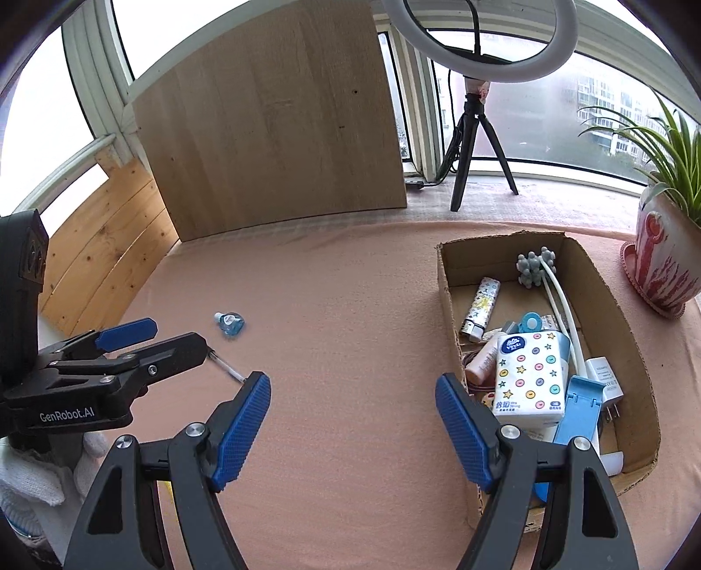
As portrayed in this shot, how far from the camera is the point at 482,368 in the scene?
0.663 ft

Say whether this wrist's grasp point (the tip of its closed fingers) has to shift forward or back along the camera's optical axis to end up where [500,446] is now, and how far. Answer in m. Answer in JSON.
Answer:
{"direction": "back", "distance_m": 0.063}

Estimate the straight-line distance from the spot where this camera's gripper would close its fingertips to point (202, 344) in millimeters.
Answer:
87

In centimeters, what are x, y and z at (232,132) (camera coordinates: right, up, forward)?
(-21.5, 30.9, 37.9)

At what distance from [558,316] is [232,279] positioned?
1.487 feet

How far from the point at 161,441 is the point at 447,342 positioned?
0.247m

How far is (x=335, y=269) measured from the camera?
1.182 ft

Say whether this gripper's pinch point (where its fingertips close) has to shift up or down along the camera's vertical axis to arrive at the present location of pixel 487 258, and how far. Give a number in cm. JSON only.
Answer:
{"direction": "up", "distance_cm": 8.5}

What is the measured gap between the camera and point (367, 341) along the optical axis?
278mm

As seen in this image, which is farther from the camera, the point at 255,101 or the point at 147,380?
the point at 255,101

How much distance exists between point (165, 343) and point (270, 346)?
0.619 ft

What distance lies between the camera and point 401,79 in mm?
343

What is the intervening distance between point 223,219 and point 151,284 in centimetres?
22.7

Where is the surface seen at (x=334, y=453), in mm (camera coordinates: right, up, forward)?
(-16, -131, 211)

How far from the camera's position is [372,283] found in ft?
1.079

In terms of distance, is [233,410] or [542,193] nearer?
[233,410]

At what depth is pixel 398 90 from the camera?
1.242 ft

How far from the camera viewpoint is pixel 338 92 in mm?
315

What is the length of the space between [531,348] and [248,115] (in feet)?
1.673

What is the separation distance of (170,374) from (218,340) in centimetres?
23.0

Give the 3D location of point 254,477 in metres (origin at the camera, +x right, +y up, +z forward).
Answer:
(-0.092, -0.164, 0.206)

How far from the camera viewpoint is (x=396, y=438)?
20.8 cm

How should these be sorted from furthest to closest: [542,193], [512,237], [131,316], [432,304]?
[131,316]
[542,193]
[432,304]
[512,237]

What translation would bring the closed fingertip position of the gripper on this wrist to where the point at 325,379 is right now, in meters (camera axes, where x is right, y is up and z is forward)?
(-0.027, -0.038, 0.131)

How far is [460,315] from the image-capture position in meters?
0.264

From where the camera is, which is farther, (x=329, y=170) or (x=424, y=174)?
(x=424, y=174)

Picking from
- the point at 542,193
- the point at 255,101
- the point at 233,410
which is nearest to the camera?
the point at 233,410
